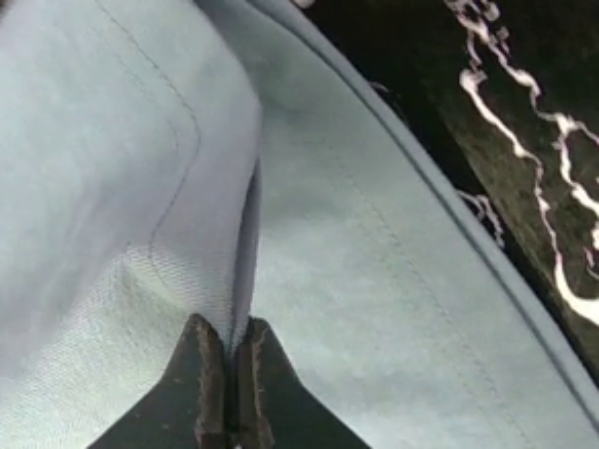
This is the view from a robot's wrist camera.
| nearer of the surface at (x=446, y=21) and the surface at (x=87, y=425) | surface at (x=446, y=21) |
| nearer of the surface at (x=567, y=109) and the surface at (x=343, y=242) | surface at (x=567, y=109) |
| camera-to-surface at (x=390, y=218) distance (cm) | 20 |
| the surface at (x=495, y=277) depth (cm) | 20 |
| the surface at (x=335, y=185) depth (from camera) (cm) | 20 |
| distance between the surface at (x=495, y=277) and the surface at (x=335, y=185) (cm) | 4 |
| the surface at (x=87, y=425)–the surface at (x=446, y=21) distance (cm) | 14 |
